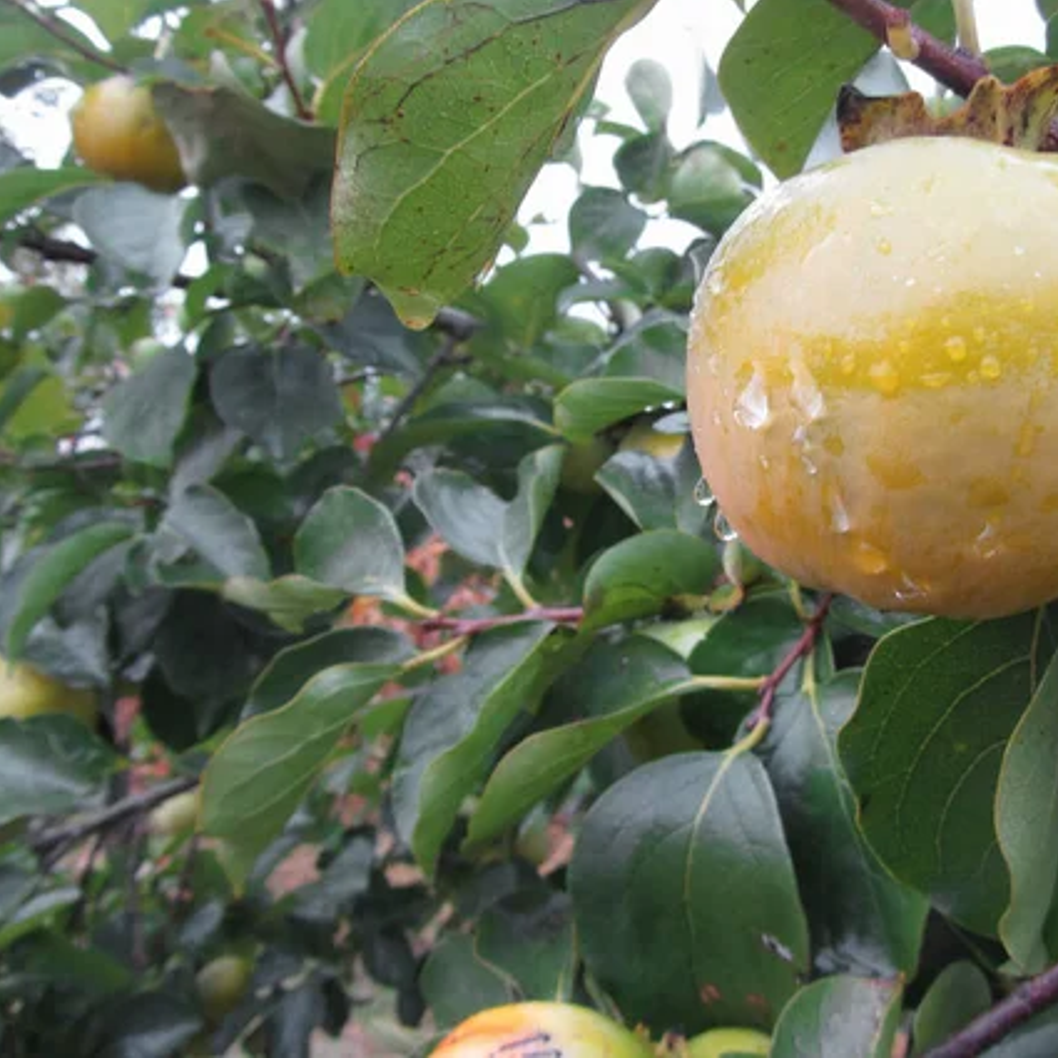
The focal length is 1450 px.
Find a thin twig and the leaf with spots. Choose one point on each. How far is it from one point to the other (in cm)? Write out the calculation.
Thin twig: at (110, 815), depth: about 51.2 cm
Leaf with spots: at (469, 120), depth: about 19.8 cm
Difference in the image plane: about 24.4 cm
Depth difference = 51.2 - 19.8 = 31.4 cm
Straight-line distance = sqrt(difference in the image plane^2 + depth difference^2) = sqrt(24.4^2 + 31.4^2) = 39.8 cm
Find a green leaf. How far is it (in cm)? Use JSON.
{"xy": [967, 767], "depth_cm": 24.2}
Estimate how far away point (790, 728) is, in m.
0.30
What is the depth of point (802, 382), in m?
0.18
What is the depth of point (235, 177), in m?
0.40
